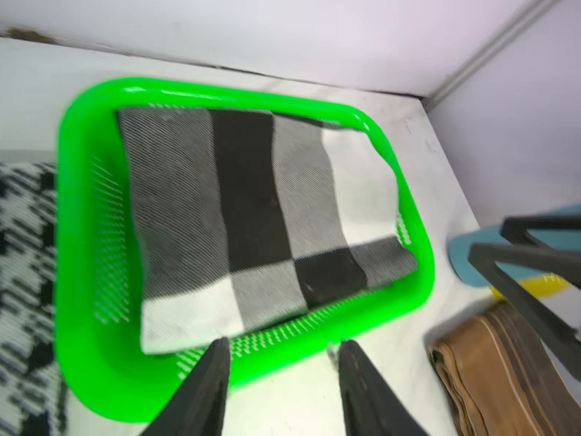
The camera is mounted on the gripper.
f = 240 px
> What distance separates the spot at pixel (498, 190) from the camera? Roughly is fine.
About 58 centimeters.
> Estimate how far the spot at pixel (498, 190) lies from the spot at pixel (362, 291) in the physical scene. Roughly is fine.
About 52 centimeters.
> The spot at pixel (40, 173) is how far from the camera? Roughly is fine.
About 21 centimeters.
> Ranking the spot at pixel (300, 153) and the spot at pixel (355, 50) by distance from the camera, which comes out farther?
The spot at pixel (355, 50).
